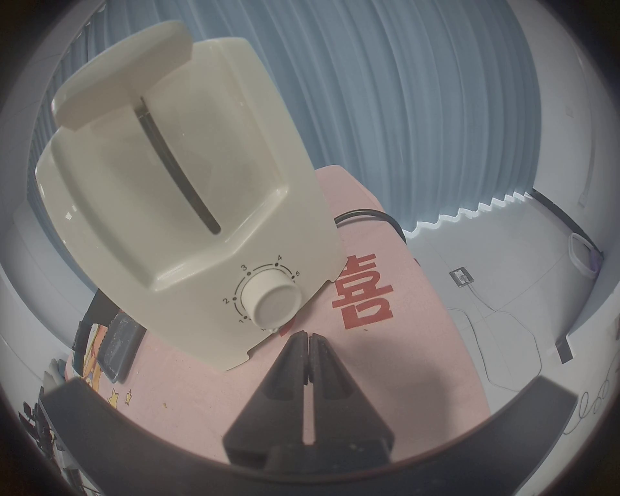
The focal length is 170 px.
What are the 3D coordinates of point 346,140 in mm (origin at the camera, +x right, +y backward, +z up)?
(185, -744, 540)

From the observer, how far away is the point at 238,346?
0.09 metres

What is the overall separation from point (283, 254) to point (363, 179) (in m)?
0.95

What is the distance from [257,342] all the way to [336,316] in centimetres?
5.5

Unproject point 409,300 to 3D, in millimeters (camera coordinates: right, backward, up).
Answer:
(64, -97, -34)

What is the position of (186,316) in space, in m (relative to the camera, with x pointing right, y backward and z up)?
(-0.059, -0.065, -0.033)

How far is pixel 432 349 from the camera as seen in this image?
0.07 m

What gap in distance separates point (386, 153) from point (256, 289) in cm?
100.4

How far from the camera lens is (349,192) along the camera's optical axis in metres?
0.24

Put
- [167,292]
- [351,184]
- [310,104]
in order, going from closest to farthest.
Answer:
[167,292] < [351,184] < [310,104]

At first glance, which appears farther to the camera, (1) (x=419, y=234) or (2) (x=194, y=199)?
(1) (x=419, y=234)

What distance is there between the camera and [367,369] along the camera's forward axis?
77mm

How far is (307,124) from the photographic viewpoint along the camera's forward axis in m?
0.69

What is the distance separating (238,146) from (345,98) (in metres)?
0.88

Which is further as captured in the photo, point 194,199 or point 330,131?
point 330,131

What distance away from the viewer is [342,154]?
2.596 feet

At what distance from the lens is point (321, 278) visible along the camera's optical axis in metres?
0.11

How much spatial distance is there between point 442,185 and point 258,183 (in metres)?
1.30

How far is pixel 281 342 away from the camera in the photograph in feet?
0.34

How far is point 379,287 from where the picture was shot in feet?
0.36

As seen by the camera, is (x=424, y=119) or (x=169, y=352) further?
(x=424, y=119)

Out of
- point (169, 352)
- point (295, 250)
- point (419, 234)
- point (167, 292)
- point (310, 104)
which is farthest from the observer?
point (419, 234)

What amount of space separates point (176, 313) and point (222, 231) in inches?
1.77
